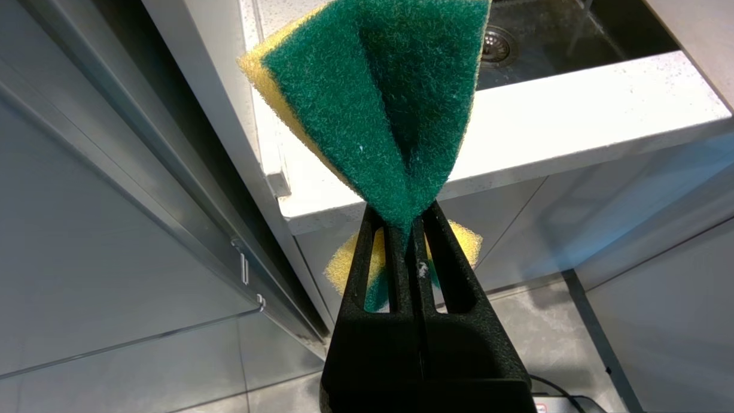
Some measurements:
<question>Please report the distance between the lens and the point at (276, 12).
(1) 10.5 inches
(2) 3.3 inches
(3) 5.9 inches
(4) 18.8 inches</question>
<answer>4</answer>
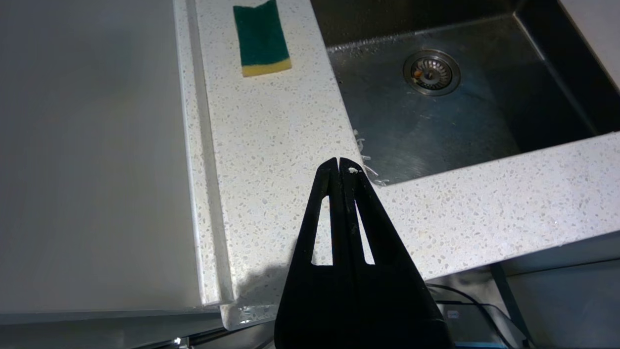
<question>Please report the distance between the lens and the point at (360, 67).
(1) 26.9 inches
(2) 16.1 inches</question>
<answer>1</answer>
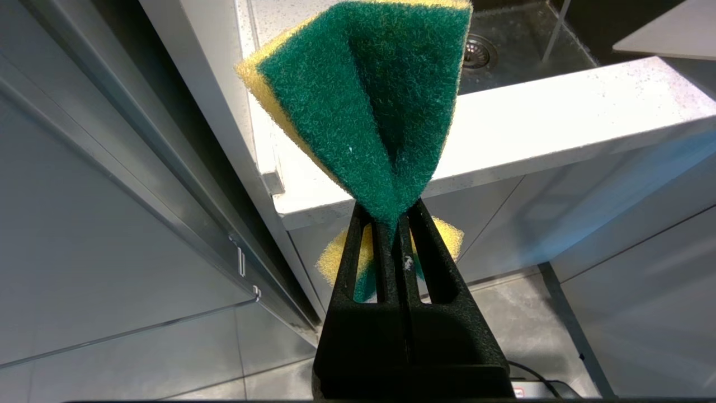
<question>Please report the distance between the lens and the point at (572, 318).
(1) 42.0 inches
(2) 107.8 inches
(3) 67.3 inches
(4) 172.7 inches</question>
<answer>1</answer>
